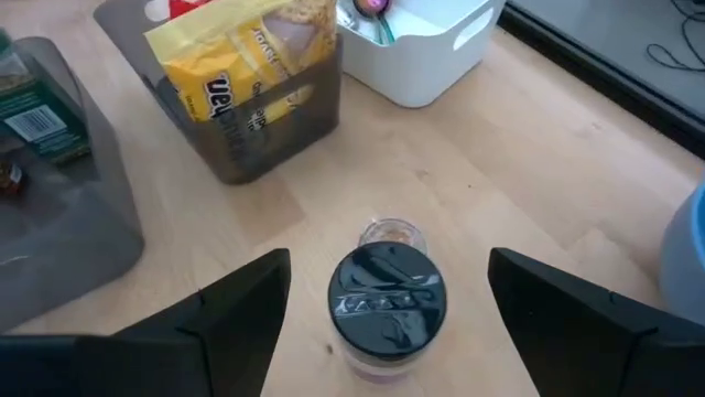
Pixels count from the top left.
The axial distance from the jaws to the black lid at <386, 300> is 2.5 cm.
In the wrist view, the vertical jog that puts the tool tip in line with the black lid at <386, 300> is 3.3 cm down.
